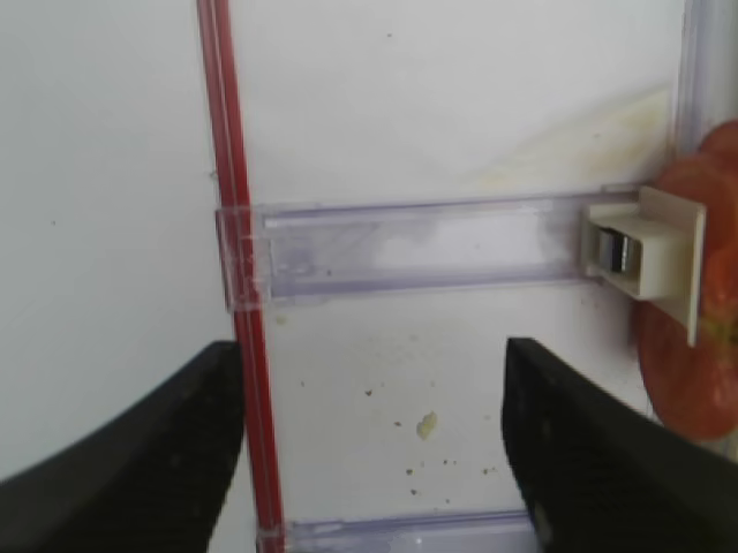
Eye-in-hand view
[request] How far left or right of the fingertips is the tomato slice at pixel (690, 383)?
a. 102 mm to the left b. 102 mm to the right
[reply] b
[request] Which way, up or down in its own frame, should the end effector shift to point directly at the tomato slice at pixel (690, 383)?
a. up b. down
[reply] b
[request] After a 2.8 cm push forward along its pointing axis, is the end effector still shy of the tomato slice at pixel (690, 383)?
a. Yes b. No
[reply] a
